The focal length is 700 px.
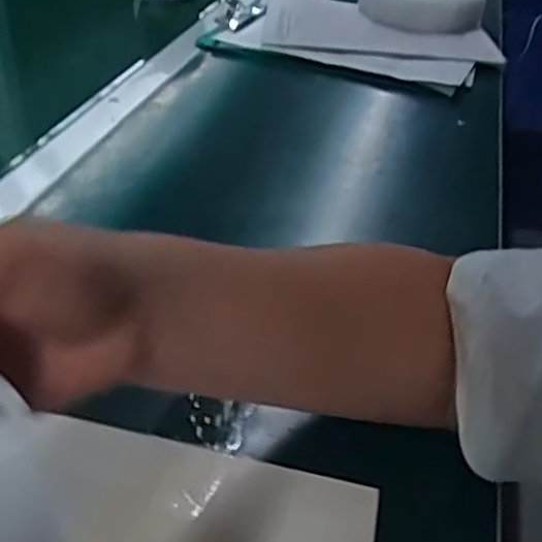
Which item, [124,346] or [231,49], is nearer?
[124,346]

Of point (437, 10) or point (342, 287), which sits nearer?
point (342, 287)

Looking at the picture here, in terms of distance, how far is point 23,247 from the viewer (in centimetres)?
20.7

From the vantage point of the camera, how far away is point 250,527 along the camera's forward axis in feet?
1.06

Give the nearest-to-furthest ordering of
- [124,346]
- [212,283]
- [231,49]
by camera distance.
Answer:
[124,346] → [212,283] → [231,49]

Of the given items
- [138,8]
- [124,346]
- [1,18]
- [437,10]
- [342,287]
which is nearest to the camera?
[124,346]

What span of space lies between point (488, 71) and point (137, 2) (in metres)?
0.54

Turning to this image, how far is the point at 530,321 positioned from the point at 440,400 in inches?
2.80

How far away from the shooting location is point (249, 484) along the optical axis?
338 millimetres

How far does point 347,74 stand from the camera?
802 mm

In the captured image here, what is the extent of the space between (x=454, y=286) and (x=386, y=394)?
60mm

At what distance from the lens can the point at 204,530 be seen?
12.49 inches

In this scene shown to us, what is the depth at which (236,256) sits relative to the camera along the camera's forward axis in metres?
0.29

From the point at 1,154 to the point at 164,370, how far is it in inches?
48.77

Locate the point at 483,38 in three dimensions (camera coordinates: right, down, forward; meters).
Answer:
(0.264, -0.289, 0.879)

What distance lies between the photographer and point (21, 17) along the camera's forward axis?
4.278ft

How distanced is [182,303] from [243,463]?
0.12 meters

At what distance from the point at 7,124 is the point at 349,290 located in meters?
1.20

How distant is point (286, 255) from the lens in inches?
12.38

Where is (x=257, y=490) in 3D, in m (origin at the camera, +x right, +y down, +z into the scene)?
(-0.006, 0.106, 0.336)

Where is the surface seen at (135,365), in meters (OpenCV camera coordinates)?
(-0.050, 0.035, 0.256)

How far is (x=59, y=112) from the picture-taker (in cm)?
131.3

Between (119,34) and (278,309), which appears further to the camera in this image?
(119,34)
